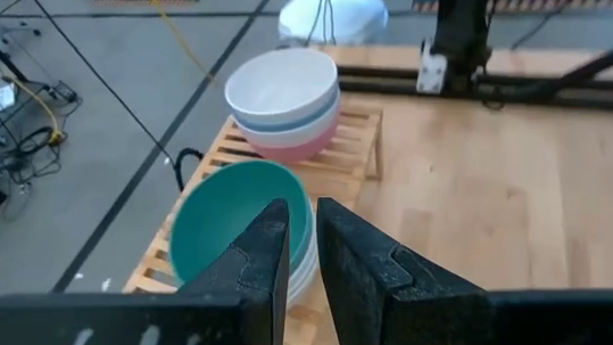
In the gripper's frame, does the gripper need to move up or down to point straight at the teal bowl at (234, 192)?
Shift down.
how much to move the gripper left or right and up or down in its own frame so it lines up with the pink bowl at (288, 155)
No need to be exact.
It's 1cm to the right and 12cm down.
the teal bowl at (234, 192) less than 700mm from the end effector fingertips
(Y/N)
Y
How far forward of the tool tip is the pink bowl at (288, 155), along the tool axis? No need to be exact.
About 38cm along the axis.
